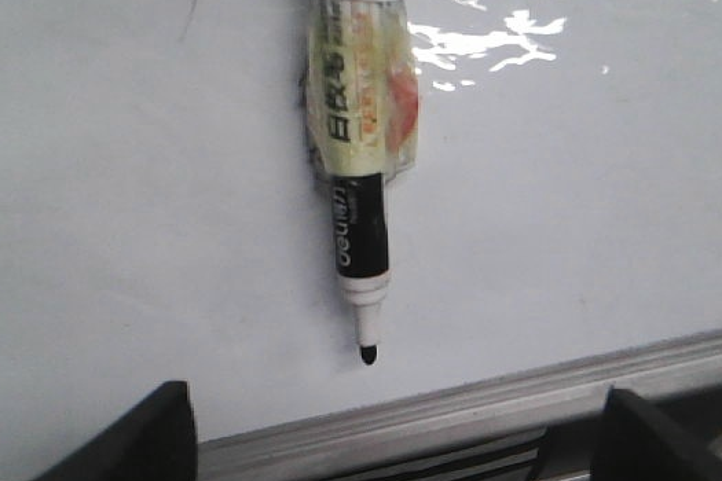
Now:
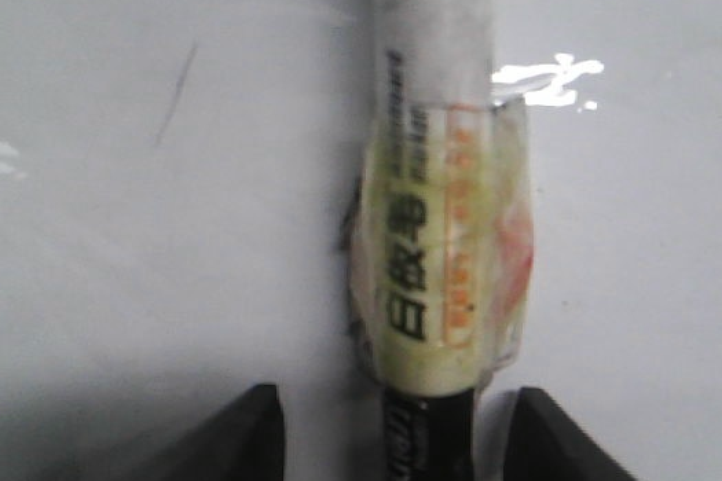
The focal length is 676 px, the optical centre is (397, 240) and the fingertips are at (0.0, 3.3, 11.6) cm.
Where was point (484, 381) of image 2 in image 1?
[389, 175]
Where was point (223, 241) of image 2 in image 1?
[225, 102]
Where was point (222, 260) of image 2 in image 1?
[225, 115]
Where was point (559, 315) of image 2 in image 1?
[441, 145]
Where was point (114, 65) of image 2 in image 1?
out of view
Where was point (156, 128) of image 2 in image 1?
[180, 30]
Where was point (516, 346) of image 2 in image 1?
[412, 160]
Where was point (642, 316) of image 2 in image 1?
[494, 143]
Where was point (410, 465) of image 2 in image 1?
[347, 221]
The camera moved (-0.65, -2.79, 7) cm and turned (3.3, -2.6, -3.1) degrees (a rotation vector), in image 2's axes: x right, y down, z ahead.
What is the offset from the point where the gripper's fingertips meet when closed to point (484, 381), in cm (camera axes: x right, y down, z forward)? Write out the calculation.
Match in image 1: (389, 175)
Lens distortion: small
With the camera's turn undone = (389, 175) rotated by (-3.3, 2.6, 3.1) degrees = (422, 215)
Shift in y = 215 - 381 = -166 px
Pixels from centre = 215 - 240 = -25 px
Depth = (focal length * move down - pixels from centre * move ahead) / shift = (676 * (-2.79) - (-25) * 7) / (-166) = (-1886.04 - (-175)) / (-166) = -1711.04 / (-166) = 10.3 cm
Right of the camera = (x - centre x) * depth / focal length = (484 - 397) * 10.3 / 676 = 1.3 cm
Down from the camera = (y - centre y) * depth / focal length = (381 - 240) * 10.3 / 676 = 2.1 cm
Offset = (right, down, depth) - fingertips = (1.3, 2.1, 10.3) - (0.0, 3.3, 11.6) = (1.3, -1.2, -1.3) cm
Is that point where the fingertips would close? maybe
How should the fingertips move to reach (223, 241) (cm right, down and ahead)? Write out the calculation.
Match in image 1: (225, 102)
Lens distortion: small
With the camera's turn undone = (225, 102) rotated by (-3.3, 2.6, 3.1) degrees = (265, 135)
Shift in y = 135 - 241 = -106 px
Pixels from centre = 135 - 240 = -105 px
Depth = (focal length * move down - pixels from centre * move ahead) / shift = (676 * (-2.79) - (-105) * 7) / (-106) = (-1886.04 - (-735)) / (-106) = -1151.04 / (-106) = 10.9 cm
Right of the camera = (x - centre x) * depth / focal length = (223 - 397) * 10.9 / 676 = -2.8 cm
Down from the camera = (y - centre y) * depth / focal length = (241 - 240) * 10.9 / 676 = 0.0 cm
Offset = (right, down, depth) - fingertips = (-2.8, 0.0, 10.9) - (0.0, 3.3, 11.6) = (-2.8, -3.3, -0.7) cm
Is that point where the fingertips would close? no
